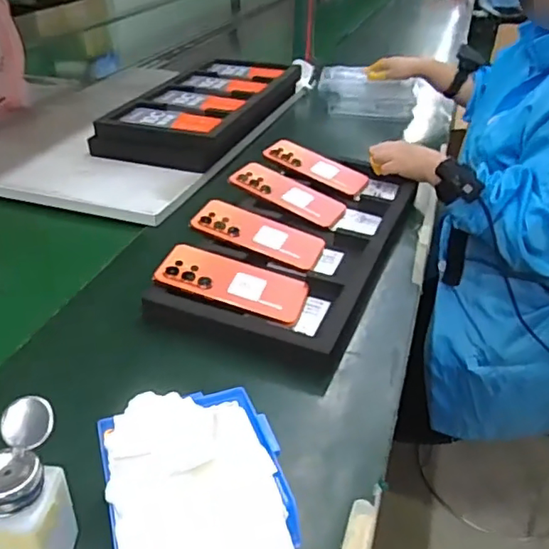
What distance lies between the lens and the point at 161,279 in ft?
2.080

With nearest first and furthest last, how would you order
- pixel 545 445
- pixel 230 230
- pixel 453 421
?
pixel 230 230, pixel 453 421, pixel 545 445

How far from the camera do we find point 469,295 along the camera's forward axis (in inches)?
36.40

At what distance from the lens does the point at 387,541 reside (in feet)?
3.651

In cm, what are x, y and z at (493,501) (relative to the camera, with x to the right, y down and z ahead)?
(47.7, 49.4, 123.5)

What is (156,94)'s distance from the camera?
3.367 ft

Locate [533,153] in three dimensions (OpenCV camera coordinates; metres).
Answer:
(0.355, -0.166, 0.779)

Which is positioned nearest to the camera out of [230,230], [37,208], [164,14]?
[230,230]

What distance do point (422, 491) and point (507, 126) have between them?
2.579 feet

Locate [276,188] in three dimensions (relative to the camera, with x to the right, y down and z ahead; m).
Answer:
(0.004, -0.124, 0.825)

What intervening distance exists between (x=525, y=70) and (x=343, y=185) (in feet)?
1.088

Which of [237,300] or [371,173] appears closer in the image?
[237,300]

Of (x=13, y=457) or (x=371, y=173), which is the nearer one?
(x=13, y=457)

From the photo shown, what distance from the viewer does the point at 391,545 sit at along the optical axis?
1.112 metres

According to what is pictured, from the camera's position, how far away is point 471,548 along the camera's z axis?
1145 millimetres

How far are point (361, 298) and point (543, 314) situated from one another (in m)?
0.379

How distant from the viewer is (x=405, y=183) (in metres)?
0.865

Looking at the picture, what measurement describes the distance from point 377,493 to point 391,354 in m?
0.172

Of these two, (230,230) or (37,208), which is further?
(37,208)

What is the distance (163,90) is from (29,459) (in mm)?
820

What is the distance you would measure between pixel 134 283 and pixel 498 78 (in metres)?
0.700

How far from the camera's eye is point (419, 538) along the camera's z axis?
114.5 cm

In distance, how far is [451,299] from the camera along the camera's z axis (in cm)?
95.1
